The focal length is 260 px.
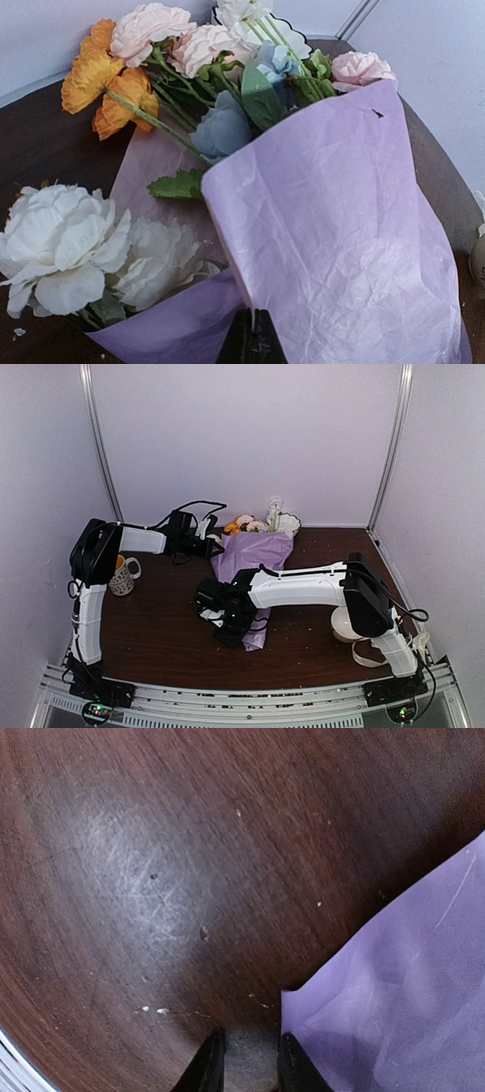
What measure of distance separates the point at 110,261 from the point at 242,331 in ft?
0.178

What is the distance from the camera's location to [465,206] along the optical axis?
42.8 centimetres

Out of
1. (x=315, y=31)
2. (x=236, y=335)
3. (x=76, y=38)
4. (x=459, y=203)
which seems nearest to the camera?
(x=236, y=335)

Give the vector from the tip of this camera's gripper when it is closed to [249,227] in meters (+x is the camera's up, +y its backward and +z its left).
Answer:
(0.037, -0.010, 0.001)

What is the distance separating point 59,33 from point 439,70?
75.4cm

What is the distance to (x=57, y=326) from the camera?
0.106 metres

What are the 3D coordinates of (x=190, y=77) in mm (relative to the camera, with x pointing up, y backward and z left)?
(90, -189, 47)

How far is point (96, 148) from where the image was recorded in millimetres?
167

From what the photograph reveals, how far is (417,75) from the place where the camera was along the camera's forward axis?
1.724ft

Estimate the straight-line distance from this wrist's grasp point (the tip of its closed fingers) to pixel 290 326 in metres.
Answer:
0.021

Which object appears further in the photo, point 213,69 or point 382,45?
point 382,45

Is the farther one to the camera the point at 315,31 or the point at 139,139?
the point at 315,31

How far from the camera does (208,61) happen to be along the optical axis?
18.8 cm

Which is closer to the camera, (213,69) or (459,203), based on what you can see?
(213,69)

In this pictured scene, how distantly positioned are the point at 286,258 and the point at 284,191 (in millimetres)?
29

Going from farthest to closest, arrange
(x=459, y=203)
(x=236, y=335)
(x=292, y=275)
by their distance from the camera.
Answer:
(x=459, y=203), (x=292, y=275), (x=236, y=335)

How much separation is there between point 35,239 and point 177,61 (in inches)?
6.68

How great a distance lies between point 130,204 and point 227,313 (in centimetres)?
10.4

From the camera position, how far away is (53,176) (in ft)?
0.473

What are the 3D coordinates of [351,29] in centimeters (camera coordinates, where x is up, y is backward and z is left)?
(44.3, -57.2, -28.4)

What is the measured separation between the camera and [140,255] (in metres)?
0.098

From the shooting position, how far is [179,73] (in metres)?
0.194

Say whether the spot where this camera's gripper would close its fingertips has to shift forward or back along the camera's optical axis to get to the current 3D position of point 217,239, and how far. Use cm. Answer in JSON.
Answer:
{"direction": "forward", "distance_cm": 8.0}

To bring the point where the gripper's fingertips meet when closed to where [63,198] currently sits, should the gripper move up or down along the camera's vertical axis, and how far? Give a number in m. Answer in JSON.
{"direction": "up", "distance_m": 0.050}

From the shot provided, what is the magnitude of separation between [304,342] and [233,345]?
0.055 metres

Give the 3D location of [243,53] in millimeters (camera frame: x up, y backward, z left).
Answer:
(117, -198, 4)

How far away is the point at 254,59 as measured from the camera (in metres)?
0.202
